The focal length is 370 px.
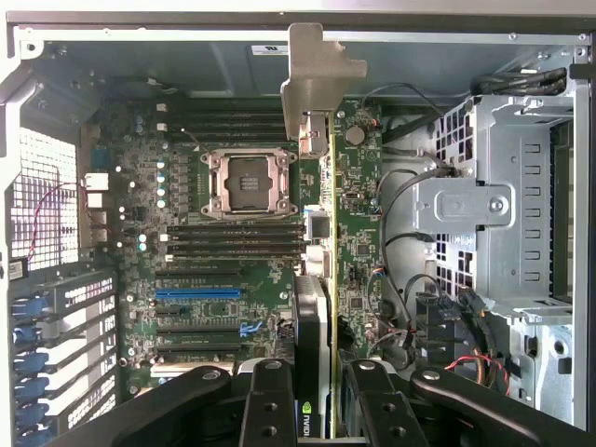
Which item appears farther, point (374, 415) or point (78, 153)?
point (78, 153)

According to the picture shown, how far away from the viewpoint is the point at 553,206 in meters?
0.325

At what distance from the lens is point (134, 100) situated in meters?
0.381

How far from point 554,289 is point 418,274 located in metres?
0.119

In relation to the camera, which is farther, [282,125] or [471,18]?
[282,125]

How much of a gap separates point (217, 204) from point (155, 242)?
7.8cm

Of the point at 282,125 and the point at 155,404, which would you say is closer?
the point at 155,404

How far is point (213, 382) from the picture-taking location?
0.095 metres

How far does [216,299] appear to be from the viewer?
396mm

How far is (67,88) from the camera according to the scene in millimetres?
293

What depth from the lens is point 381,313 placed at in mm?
405

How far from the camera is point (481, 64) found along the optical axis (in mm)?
306

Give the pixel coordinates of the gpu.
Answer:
[318,278]

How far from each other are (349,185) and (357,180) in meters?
0.010

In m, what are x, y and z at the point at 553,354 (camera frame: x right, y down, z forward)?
(0.208, 0.103, 0.293)

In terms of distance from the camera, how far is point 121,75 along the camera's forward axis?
12.90 inches

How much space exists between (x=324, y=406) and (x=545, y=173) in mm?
309

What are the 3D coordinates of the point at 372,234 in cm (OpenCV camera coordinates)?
(8.1, 0.7, 39.9)
